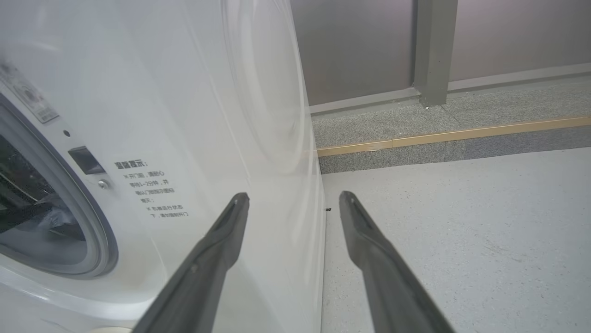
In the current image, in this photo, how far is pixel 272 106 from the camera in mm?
293

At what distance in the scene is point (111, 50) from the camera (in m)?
0.103

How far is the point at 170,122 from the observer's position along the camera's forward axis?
12.3 cm

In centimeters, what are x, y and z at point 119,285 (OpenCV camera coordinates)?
(-22.9, 15.9, 29.0)

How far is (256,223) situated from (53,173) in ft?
0.564

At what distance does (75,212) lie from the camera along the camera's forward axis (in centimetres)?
20.7

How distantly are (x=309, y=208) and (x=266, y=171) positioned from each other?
0.251 m

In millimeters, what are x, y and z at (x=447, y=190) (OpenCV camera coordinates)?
(475, 80, 695)

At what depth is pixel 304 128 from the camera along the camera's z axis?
0.516 m

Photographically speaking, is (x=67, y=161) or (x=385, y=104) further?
(x=385, y=104)

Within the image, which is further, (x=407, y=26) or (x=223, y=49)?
(x=407, y=26)

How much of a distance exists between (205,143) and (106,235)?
0.179 m

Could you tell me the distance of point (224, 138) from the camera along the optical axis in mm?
166

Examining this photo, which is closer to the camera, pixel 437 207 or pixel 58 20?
pixel 58 20

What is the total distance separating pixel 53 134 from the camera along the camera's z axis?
159 mm

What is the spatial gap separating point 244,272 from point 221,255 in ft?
0.416

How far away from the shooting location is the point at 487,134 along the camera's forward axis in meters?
0.739

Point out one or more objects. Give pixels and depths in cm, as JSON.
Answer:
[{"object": "grey wall", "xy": [359, 46], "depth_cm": 88.4}]
